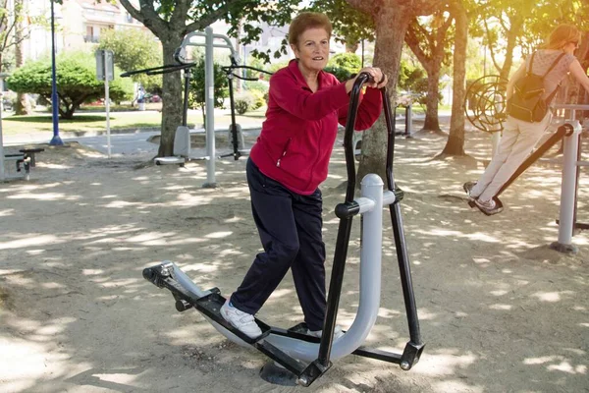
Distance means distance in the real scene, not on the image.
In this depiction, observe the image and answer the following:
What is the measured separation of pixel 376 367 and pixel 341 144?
40.2ft

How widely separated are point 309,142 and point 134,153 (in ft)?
39.5

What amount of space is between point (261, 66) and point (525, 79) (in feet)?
144

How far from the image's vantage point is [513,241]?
5.81 meters

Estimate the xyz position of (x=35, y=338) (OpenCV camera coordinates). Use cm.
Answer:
(-135, 74, 346)

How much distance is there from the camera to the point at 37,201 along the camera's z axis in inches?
309

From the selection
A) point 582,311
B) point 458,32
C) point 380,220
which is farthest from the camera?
point 458,32

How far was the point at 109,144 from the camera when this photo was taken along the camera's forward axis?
43.9ft

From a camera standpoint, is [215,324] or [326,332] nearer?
[326,332]

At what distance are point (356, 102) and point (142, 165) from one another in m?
9.22

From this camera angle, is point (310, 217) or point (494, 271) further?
point (494, 271)

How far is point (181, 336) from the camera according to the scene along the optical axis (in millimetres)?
3516

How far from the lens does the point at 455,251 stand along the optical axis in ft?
18.0

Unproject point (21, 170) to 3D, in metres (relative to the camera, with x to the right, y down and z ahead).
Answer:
(-4.34, -0.41, 10.51)

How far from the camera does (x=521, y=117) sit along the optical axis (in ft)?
19.3

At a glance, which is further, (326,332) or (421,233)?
(421,233)

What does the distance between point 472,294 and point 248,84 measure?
136 feet

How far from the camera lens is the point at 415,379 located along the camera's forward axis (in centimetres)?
303

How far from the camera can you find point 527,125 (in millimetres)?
5887

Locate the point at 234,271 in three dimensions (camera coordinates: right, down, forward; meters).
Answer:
(-0.44, 0.55, 4.85)

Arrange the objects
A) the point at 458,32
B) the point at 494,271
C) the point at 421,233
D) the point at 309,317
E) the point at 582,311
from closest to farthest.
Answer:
the point at 309,317
the point at 582,311
the point at 494,271
the point at 421,233
the point at 458,32

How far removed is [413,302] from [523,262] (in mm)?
2715

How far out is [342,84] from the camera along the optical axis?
8.25 feet
